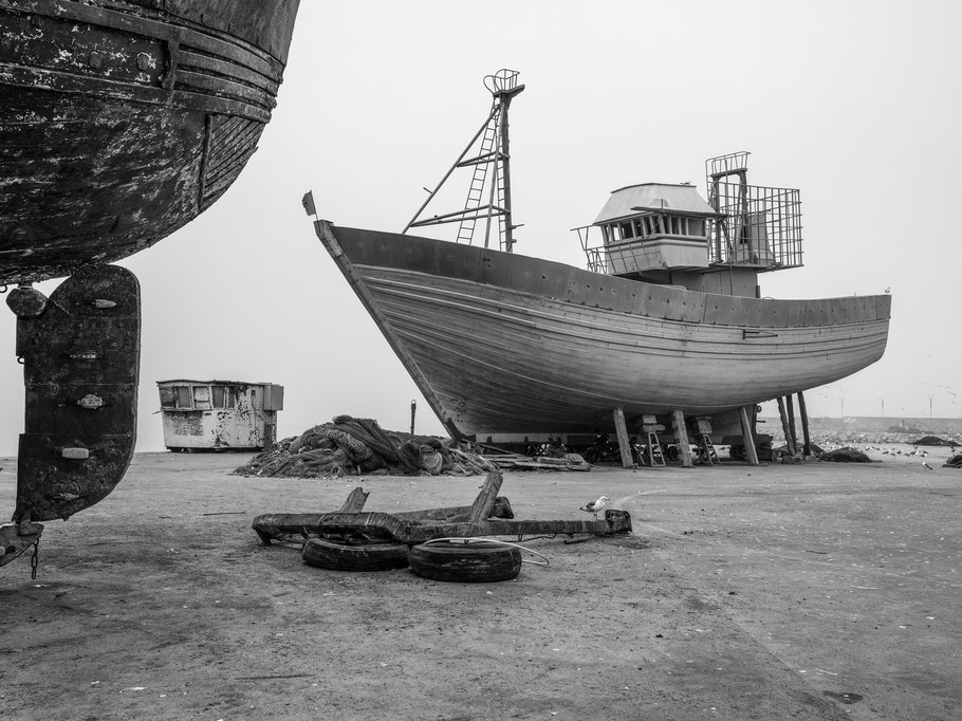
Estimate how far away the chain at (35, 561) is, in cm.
454.3
